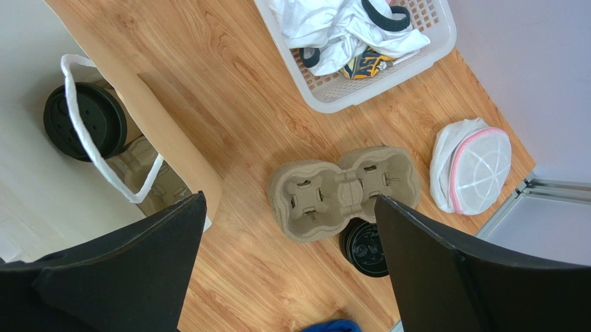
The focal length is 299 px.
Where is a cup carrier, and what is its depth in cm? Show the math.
Position in the image: (345, 190)
Edge pixels: (272, 209), (417, 173)
Apparent size = sqrt((417 - 272)^2 + (209 - 173)^2) = 149 px
True size ≈ 21.9 cm
Depth = focal length * true size / apparent size = 299 * 21.9 / 149 = 43.9 cm
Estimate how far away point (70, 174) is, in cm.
32.4
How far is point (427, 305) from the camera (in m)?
0.093
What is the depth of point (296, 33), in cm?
43.4
